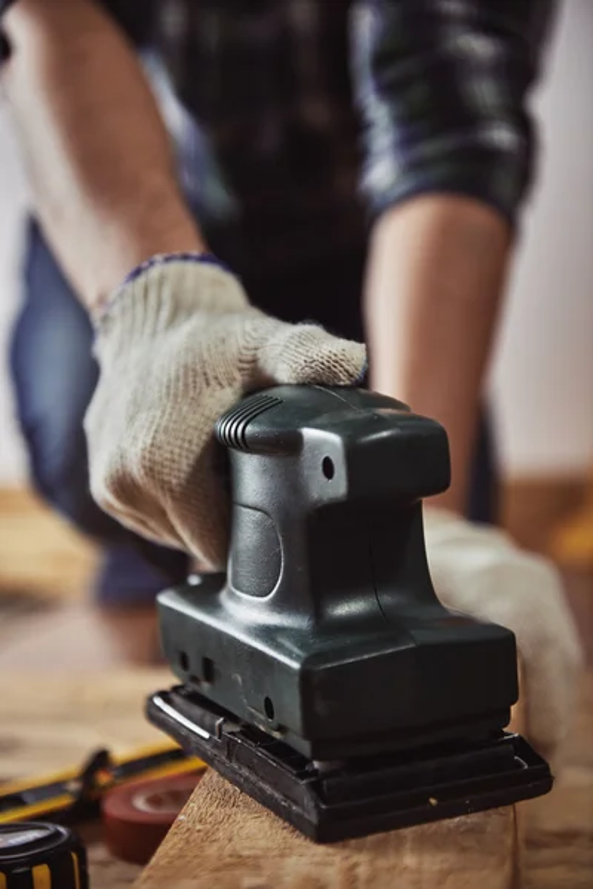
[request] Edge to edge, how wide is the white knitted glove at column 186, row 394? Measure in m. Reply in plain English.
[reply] From the image, the width of the white knitted glove at column 186, row 394 is estimated at 0.105 m.
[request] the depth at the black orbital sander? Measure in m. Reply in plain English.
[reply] From the lens, the black orbital sander is about 0.588 m away.
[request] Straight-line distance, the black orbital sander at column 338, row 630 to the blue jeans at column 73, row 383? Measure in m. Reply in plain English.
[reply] The estimated distance from the blue jeans at column 73, row 383 to the black orbital sander at column 338, row 630 is 0.625 m.
